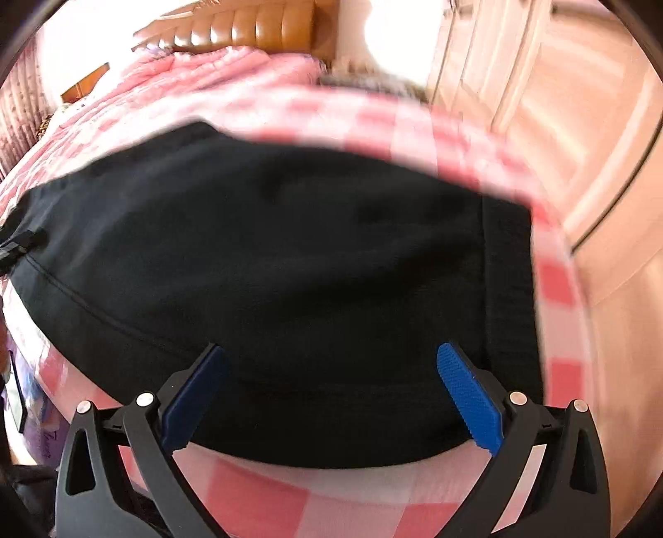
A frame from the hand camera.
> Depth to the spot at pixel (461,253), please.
About 18.2 cm from the camera.
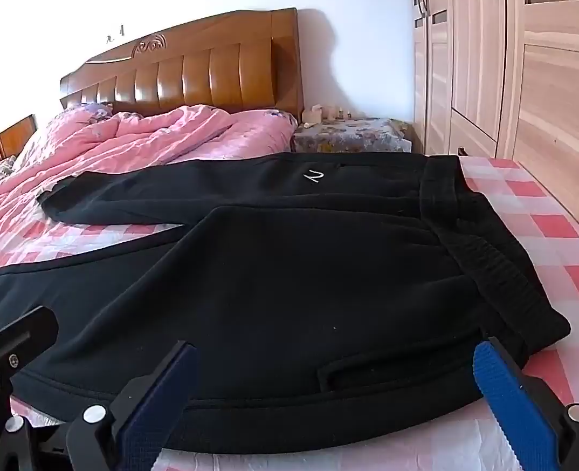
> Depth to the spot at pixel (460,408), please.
About 18.9 cm from the camera.
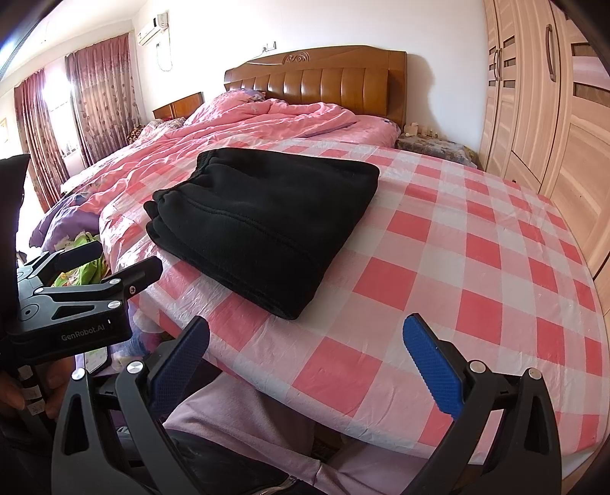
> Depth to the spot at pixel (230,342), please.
About 19.6 cm from the camera.
